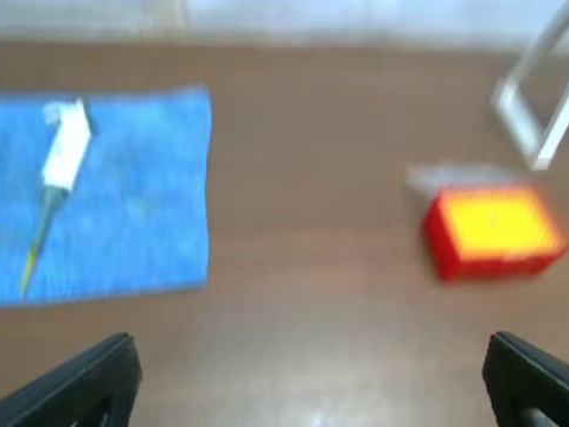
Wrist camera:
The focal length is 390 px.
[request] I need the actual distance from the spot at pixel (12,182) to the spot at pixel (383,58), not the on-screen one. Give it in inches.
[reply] 24.1
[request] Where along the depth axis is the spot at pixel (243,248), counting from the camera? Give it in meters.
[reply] 0.439
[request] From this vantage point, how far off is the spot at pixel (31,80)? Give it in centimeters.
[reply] 59.7
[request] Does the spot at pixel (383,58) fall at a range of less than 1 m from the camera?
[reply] yes
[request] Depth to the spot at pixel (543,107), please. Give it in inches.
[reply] 25.5
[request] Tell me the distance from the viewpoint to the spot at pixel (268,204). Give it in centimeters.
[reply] 47.9
